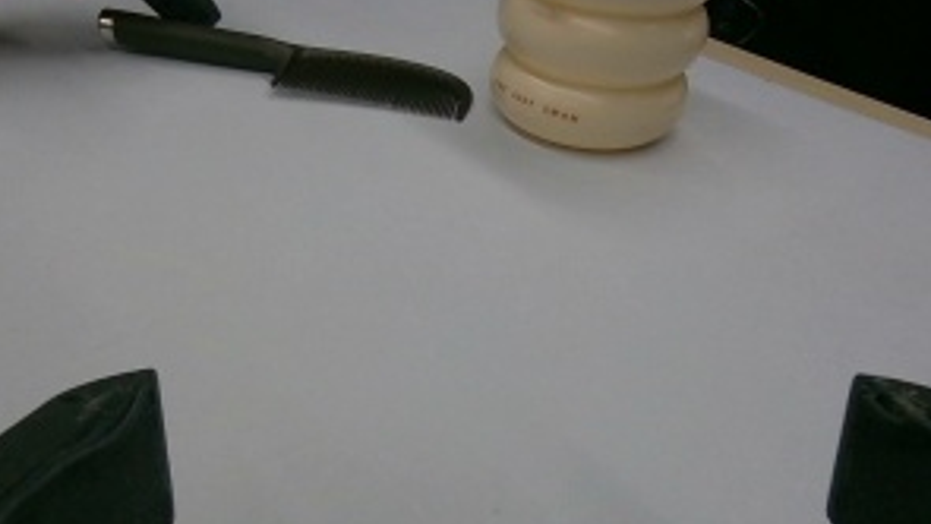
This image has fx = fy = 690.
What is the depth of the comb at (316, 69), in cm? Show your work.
Actual size ~ 21.8 cm
Endpoints: (103, 32), (470, 97)
Size in the image = sqrt((470 - 103)**2 + (97 - 32)**2) = 373 px
Depth = focal length * actual size / size in the image = 690 * 21.8 / 373 = 40.3 cm
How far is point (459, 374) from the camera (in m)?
0.228
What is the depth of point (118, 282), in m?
0.252
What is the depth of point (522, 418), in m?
0.215
